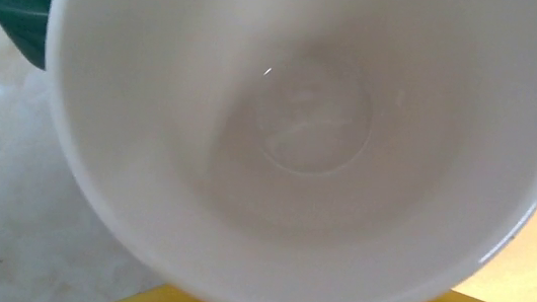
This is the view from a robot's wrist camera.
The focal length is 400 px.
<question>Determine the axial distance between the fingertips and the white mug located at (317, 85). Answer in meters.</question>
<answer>Approximately 0.065 meters.</answer>
